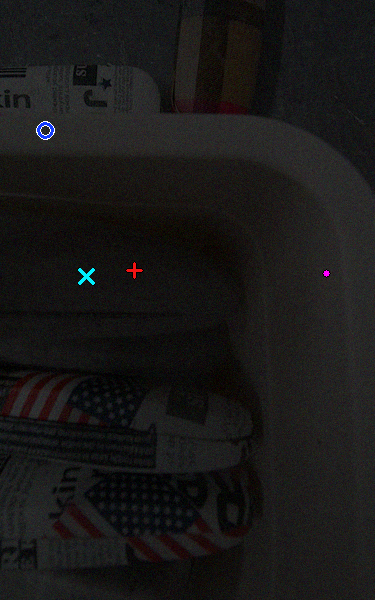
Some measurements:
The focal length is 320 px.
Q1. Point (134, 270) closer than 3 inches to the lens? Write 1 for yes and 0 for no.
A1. 0

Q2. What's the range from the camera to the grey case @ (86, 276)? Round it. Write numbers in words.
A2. five inches

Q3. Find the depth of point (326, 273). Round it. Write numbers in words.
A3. four inches

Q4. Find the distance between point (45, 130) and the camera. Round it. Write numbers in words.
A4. three inches

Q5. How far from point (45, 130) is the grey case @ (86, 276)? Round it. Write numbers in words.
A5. two inches

